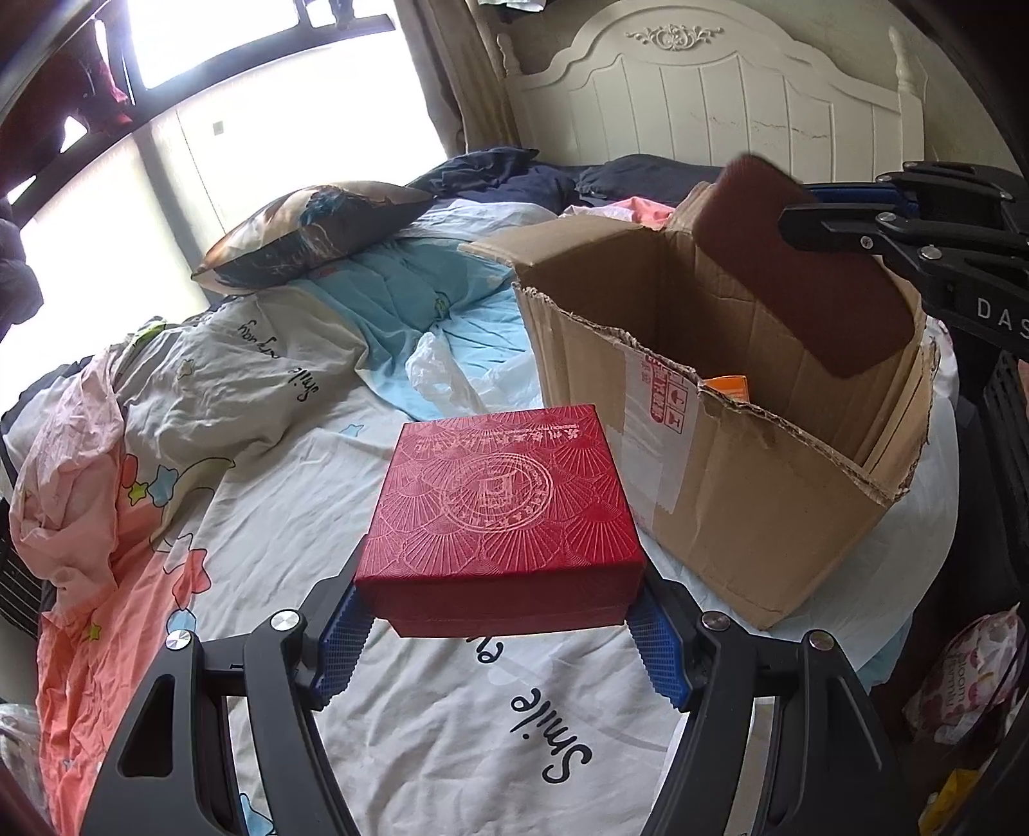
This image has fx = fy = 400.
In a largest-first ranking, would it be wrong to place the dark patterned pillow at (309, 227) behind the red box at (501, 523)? yes
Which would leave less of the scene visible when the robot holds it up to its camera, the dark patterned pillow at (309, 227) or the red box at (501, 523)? the dark patterned pillow
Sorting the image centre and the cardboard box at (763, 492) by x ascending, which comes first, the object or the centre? the centre
